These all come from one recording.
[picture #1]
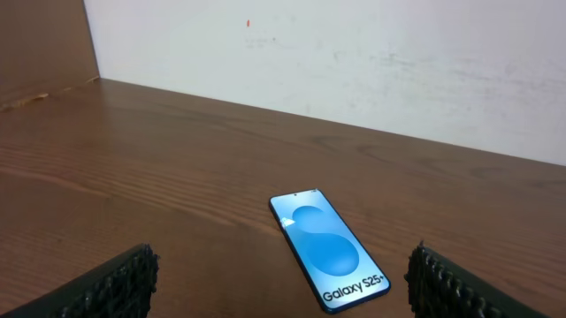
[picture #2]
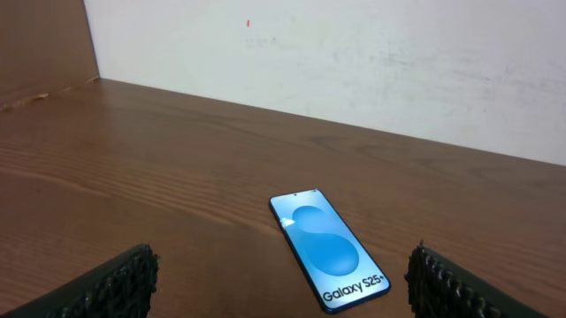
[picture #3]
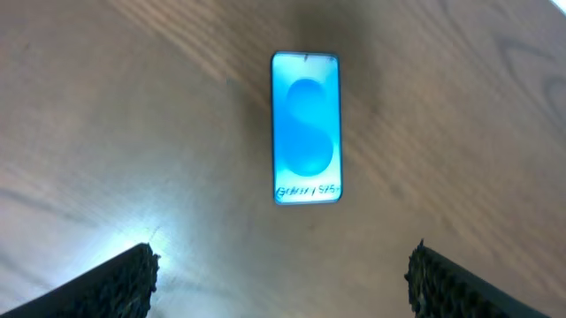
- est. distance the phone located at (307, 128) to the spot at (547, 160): 0.345 m
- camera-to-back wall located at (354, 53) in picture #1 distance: 0.536 m
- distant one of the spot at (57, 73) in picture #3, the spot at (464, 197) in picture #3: the spot at (464, 197) in picture #3
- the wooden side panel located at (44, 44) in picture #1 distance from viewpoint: 0.523 m
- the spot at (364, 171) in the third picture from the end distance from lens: 0.460 m
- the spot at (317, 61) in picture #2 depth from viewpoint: 0.555 m
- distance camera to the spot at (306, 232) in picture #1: 0.320 m
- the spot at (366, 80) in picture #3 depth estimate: 0.327 m
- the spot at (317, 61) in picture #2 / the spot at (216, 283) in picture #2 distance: 0.439 m
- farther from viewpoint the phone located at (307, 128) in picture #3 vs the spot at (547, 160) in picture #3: the spot at (547, 160) in picture #3
